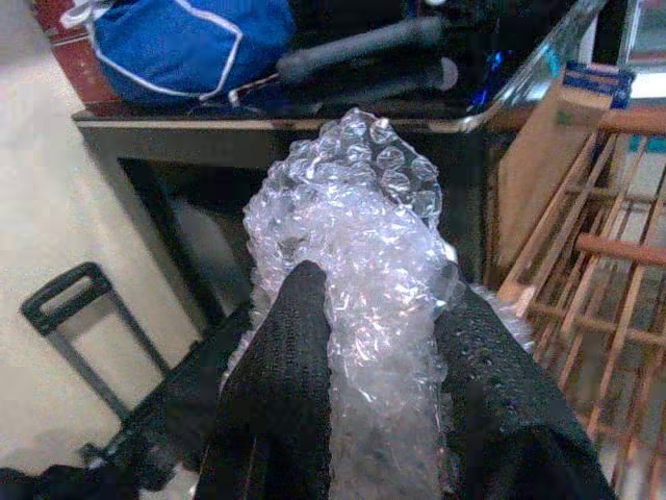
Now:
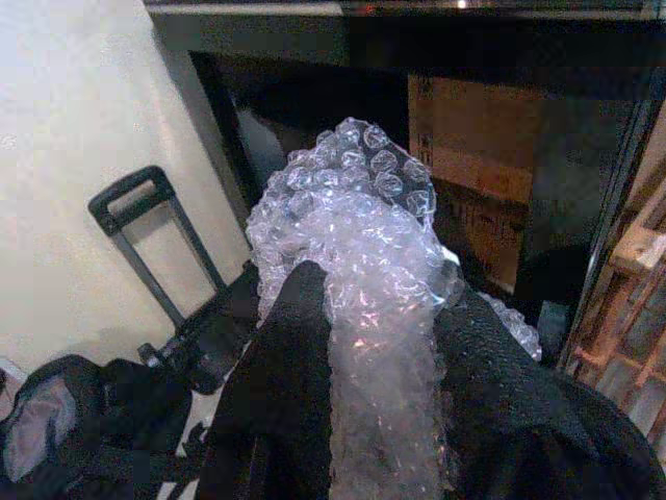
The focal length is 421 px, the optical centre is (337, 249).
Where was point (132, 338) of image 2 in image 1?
[72, 439]
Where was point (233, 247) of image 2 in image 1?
[178, 332]
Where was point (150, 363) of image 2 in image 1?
[92, 465]
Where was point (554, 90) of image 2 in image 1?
hidden
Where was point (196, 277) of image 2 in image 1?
[140, 367]
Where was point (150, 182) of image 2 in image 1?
[86, 279]
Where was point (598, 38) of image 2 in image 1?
[427, 143]
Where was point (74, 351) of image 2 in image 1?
[5, 464]
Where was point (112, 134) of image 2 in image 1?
[46, 238]
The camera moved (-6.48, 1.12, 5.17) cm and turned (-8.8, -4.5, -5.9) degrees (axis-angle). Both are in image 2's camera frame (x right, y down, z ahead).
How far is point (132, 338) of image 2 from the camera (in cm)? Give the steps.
Same point in image 1: (72, 439)
Lens distortion: small
With the camera's turn undone = (72, 439) rotated by (8.8, 4.5, 5.9) degrees = (114, 336)
Disparity in x = 114 − 132 = -18 px
Pixels from centre = 114 − 337 = -223 px
Depth = (focal length × move right − pixels from centre × move ahead) / disparity = (421 × (-6.48) − (-223) × 5.17) / (-18) = (-2728.08 − (-1152.91)) / (-18) = -1575.17 / (-18) = 87.5 cm
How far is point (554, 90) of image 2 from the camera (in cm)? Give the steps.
Same point in image 1: hidden, so can't triangulate
Depth by eye ≈ 33.3 cm
